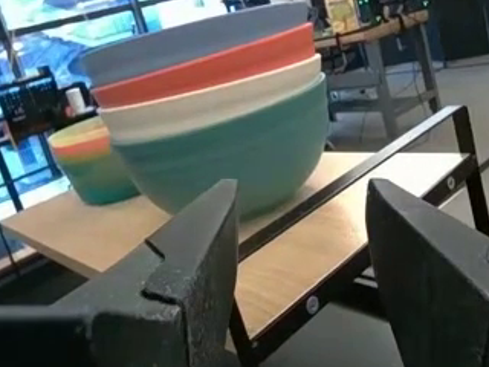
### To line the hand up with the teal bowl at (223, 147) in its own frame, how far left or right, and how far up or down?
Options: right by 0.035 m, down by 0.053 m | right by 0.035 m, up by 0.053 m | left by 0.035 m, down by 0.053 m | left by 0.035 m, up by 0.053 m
left by 0.035 m, down by 0.053 m

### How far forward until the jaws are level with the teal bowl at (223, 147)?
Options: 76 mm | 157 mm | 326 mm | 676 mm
157 mm

